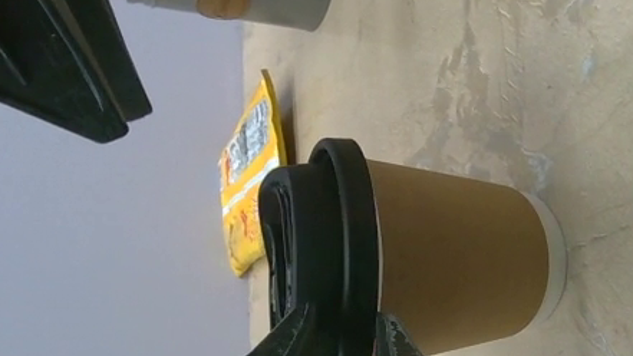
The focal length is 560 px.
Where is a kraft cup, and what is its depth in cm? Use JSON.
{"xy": [471, 247], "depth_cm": 19.0}
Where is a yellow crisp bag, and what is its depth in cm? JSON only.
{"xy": [254, 152], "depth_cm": 59.2}
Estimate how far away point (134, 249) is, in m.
0.690
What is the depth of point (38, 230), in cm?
64.9
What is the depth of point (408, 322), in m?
0.178
